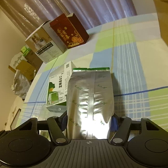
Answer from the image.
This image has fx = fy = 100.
(1) What is the distance between the camera and the surface at [117, 91]? Roughly is fine.
Solution: approx. 19 cm
(2) Depth-wise, which is further back, the desk seen at [147, 77] or the surface at [56, 111]?
Solution: the surface at [56, 111]
(3) Say how far the desk seen at [147, 77] is from the surface at [12, 45]. Roughly is fine.
Solution: approx. 199 cm
(4) Compute the depth of the silver foil pouch seen at [90, 102] in camera coordinates. Roughly is fine.
Solution: approx. 12 cm
(5) How far from the camera would you say the surface at [22, 76] is? Roughly is fine.
Solution: approx. 98 cm
